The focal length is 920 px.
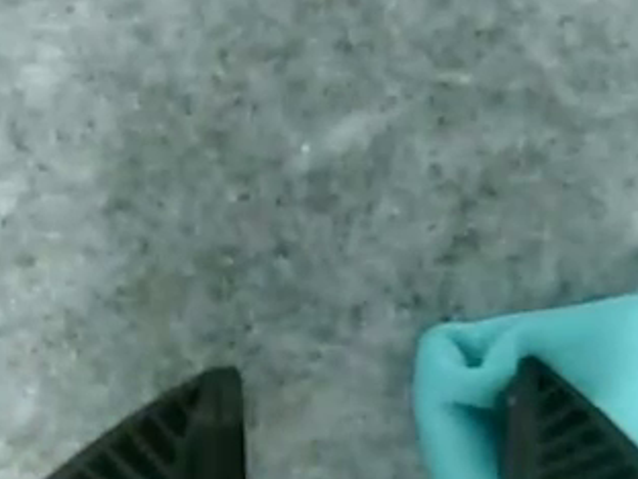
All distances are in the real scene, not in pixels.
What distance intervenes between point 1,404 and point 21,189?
1.15 inches

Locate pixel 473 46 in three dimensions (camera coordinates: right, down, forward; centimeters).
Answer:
(2.0, -2.5, 12.0)

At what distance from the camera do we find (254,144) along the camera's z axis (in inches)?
4.73

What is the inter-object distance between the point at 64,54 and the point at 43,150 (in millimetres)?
13

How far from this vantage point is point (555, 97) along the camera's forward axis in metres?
0.12

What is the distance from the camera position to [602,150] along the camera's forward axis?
4.87 inches

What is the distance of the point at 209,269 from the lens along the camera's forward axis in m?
0.12

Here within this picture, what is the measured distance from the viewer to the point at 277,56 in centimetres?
11.9

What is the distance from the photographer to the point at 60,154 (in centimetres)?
11.8

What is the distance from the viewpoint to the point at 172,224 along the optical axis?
121 mm

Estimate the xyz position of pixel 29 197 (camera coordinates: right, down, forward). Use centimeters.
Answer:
(-3.8, -0.5, 11.9)

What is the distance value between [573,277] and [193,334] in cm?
5.2

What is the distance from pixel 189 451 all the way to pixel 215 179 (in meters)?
0.04

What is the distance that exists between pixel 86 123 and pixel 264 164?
2.3 cm

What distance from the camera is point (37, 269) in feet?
0.40

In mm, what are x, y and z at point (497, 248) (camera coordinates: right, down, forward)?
(24, 1, 125)

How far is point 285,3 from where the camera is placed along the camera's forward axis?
0.386 ft
